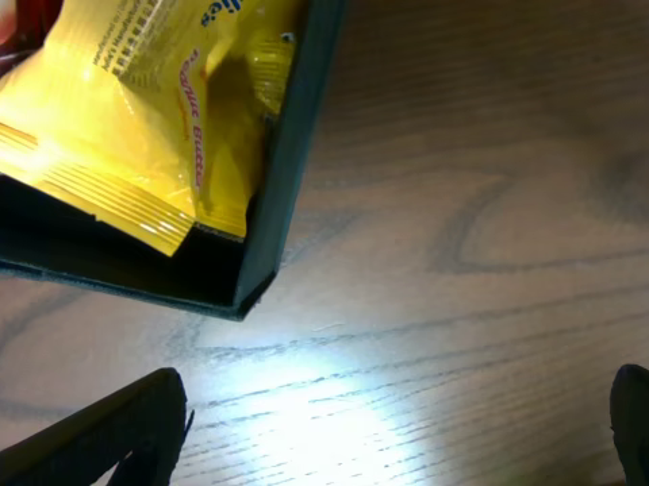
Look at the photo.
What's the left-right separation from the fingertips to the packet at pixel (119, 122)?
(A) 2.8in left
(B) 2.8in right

(A)

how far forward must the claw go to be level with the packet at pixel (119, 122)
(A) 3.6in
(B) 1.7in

(B)

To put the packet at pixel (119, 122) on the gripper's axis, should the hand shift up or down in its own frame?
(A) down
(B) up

(B)

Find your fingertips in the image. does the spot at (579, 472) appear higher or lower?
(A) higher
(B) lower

(B)

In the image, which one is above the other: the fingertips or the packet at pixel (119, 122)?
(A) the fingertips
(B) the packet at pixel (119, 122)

(B)

